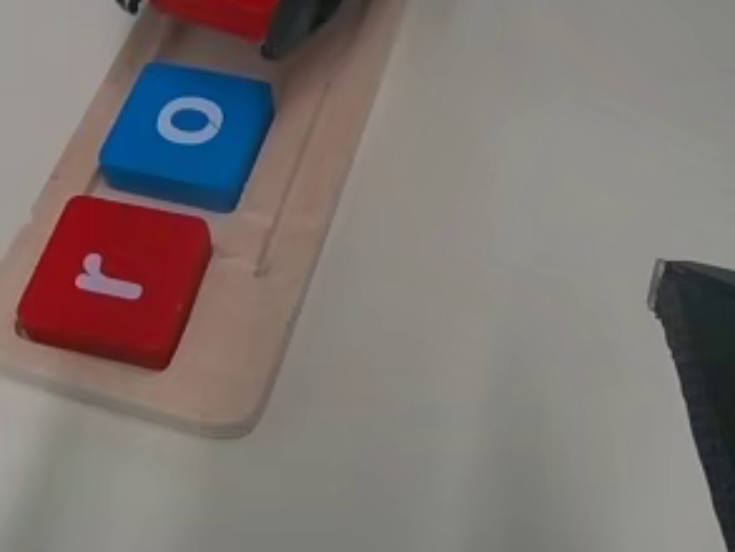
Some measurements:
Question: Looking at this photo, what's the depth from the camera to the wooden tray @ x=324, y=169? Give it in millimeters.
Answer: 221

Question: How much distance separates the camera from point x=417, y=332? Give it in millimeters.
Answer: 200

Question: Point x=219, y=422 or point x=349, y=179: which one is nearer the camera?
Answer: point x=219, y=422

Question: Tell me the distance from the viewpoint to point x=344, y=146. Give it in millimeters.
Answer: 225

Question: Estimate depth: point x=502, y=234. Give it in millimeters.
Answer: 212

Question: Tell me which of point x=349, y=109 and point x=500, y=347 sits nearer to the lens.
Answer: point x=500, y=347

